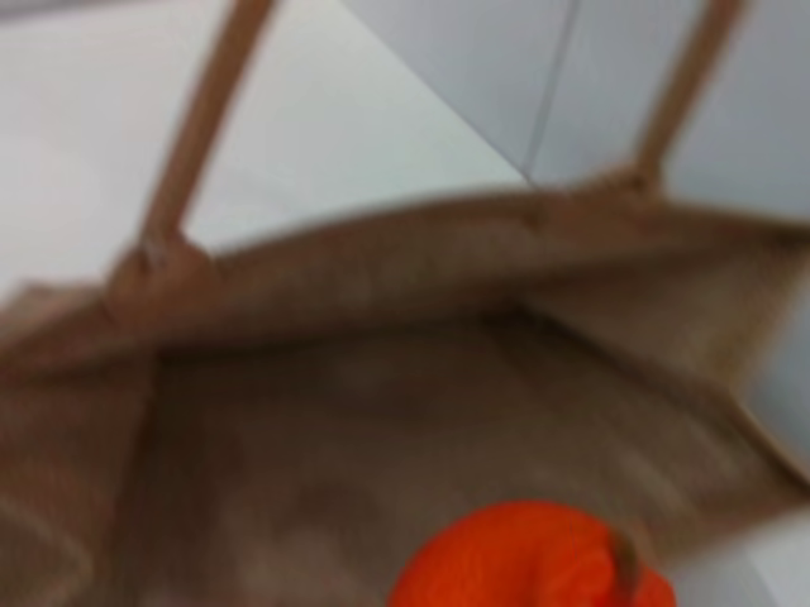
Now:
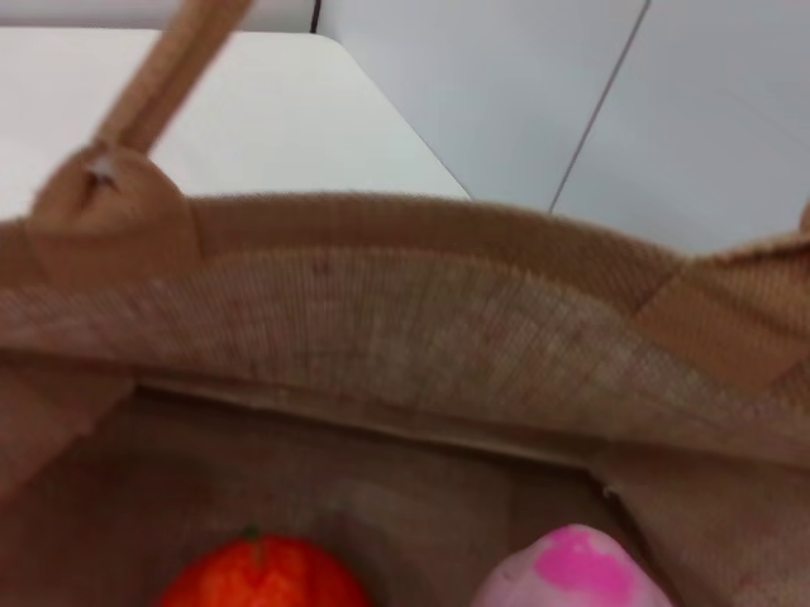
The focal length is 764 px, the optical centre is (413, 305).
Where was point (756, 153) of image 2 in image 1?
[721, 89]
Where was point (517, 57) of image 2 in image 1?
[502, 20]
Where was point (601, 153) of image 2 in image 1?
[589, 100]
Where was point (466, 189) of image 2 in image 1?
[472, 144]
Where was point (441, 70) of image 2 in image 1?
[434, 37]
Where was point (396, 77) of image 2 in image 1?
[394, 47]
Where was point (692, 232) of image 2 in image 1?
[676, 162]
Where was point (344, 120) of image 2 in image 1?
[353, 96]
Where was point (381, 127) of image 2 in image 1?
[387, 97]
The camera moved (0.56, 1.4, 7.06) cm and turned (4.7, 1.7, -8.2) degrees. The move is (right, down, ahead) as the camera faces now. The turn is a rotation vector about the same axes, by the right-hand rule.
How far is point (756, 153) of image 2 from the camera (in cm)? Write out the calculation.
In image 1: (721, 89)
Lens distortion: small
Corrected for the turn = (721, 89) rotated by (-4.7, -1.7, 8.2) degrees = (712, 200)
Shift in y = 200 - 153 = 47 px
Pixels from centre = 200 - 305 = -105 px
Depth = (focal length * move down - pixels from centre * move ahead) / shift = (764 * 1.4 - (-105) * 7.06) / 47 = (1069.6 - (-741.3)) / 47 = 1810.9 / 47 = 38.5 cm
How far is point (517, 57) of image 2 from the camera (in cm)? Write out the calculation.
In image 1: (502, 20)
Lens distortion: small
Corrected for the turn = (502, 20) rotated by (-4.7, -1.7, 8.2) degrees = (511, 104)
Shift in y = 104 - 57 = 47 px
Pixels from centre = 104 - 305 = -201 px
Depth = (focal length * move down - pixels from centre * move ahead) / shift = (764 * 1.4 - (-201) * 7.06) / 47 = (1069.6 - (-1419.06)) / 47 = 2488.66 / 47 = 53.0 cm
